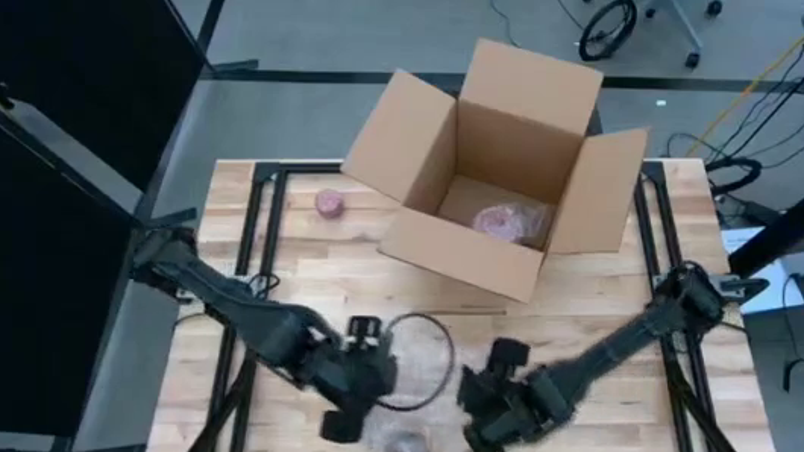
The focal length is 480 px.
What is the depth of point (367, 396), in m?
0.603
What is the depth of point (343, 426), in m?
0.683
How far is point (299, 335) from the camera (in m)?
0.582
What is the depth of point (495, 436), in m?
0.629
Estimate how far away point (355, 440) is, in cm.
68.5
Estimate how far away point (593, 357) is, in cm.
62.7
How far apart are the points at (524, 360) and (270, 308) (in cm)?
41.7
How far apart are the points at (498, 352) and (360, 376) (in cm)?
27.8
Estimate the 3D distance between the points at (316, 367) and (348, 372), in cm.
4.1
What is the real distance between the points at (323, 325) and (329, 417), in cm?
17.3
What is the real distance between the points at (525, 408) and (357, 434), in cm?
24.2
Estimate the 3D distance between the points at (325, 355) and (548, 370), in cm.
28.6
